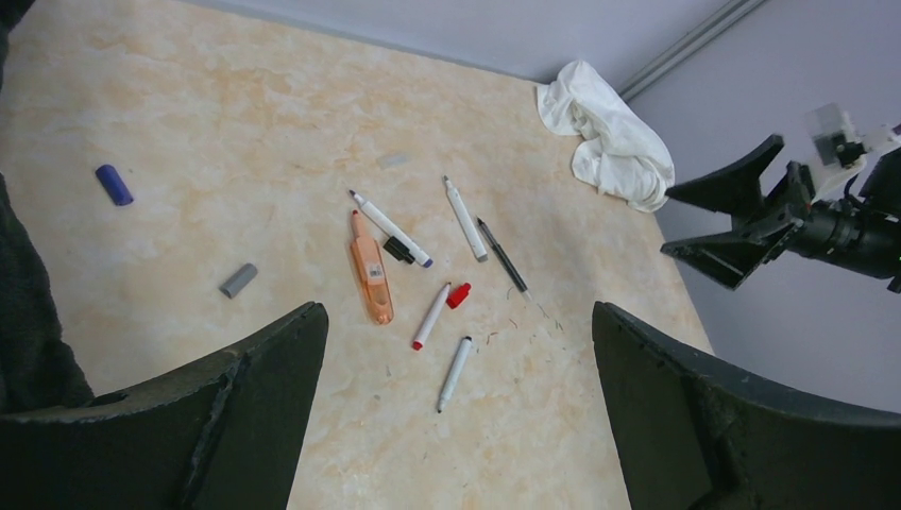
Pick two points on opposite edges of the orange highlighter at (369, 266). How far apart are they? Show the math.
Physical size ≈ 11.6 cm
Opposite edges: (355, 210), (385, 323)
Apparent size = √((385 − 355)² + (323 − 210)²) = 117 px
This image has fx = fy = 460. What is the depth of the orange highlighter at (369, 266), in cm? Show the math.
Distance = focal length × physical size ÷ apparent size = 460 × 11.6 ÷ 117 = 45.6 cm
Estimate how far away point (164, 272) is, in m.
0.344
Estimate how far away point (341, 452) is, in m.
0.370
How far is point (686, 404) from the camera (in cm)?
8.6
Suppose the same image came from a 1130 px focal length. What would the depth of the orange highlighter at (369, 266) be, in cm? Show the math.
Distance = focal length × physical size ÷ apparent size = 1130 × 11.6 ÷ 117 = 112.0 cm
